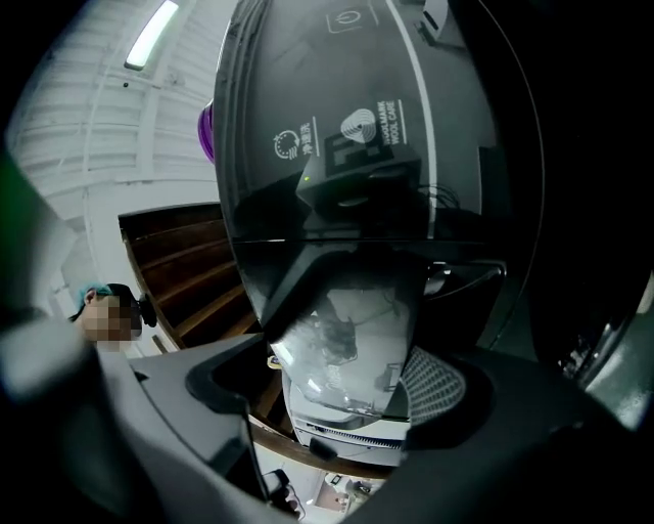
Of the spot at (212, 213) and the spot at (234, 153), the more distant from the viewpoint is the spot at (212, 213).
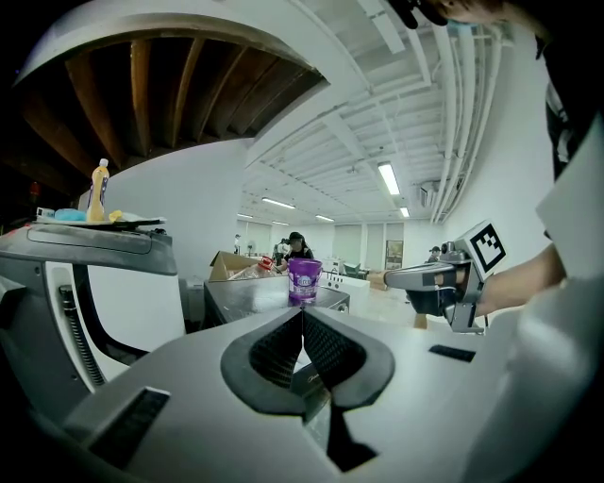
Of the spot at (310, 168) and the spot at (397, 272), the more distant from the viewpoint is the spot at (310, 168).
